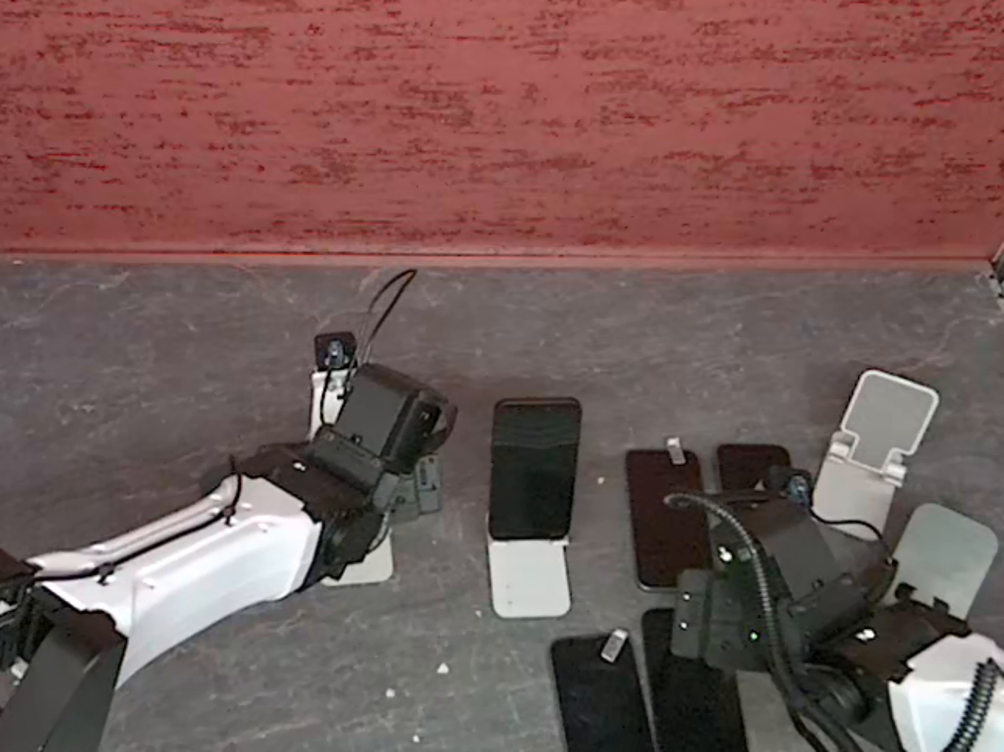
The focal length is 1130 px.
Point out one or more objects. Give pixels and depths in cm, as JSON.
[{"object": "purple case phone", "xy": [614, 749], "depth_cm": 89.1}, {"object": "rear black phone", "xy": [532, 451], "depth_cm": 91.8}]
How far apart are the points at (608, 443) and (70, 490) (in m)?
0.513
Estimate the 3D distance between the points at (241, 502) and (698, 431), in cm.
58.8
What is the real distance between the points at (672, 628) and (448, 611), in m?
0.218
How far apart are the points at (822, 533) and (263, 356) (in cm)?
56.4
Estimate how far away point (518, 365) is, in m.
1.149
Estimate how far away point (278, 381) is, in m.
1.133
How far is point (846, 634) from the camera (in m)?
0.656
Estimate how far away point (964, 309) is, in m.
1.208
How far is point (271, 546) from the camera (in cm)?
61.8
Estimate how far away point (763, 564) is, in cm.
68.9
